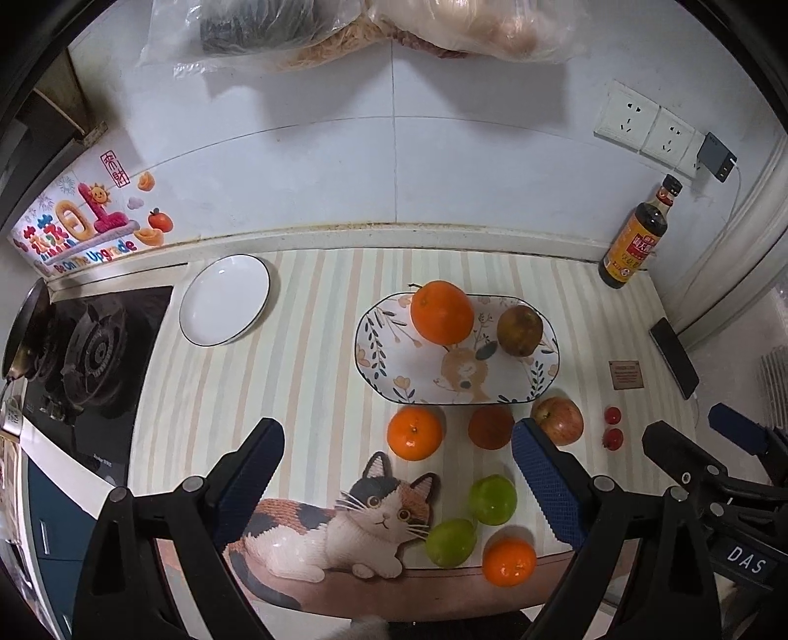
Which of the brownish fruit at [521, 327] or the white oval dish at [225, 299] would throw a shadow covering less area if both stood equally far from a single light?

the brownish fruit

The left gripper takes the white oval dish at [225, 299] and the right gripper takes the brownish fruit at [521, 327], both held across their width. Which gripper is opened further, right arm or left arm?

left arm

